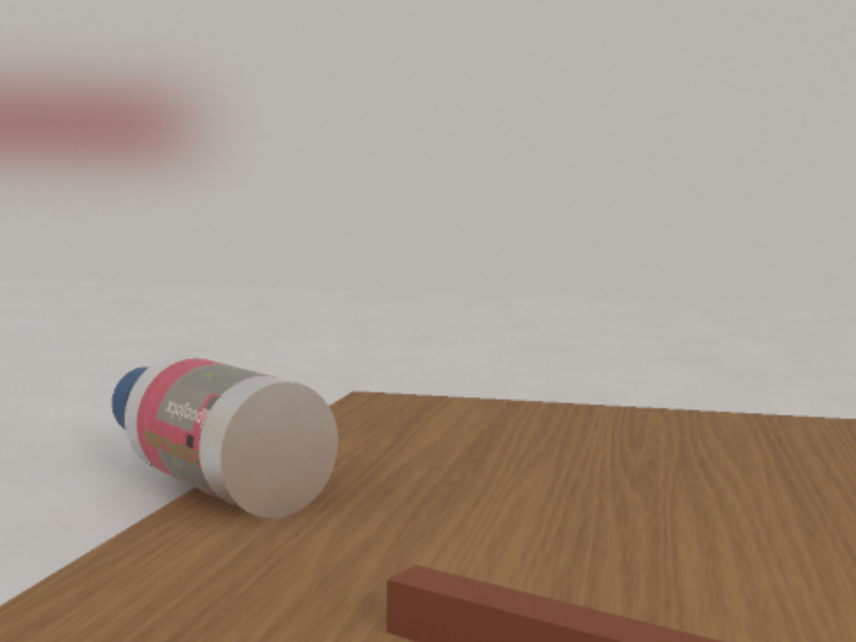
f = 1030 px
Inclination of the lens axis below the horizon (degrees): 6 degrees
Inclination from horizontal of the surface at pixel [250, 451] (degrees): 90 degrees
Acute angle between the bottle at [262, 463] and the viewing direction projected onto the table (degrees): 40 degrees
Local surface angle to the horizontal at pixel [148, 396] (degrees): 61 degrees
